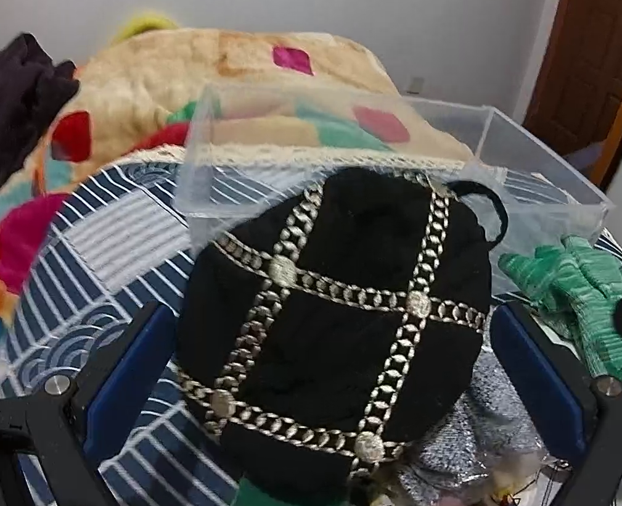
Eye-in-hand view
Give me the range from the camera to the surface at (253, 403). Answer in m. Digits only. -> 0.109
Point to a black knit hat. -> (334, 311)
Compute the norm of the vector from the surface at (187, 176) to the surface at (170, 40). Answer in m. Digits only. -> 0.663
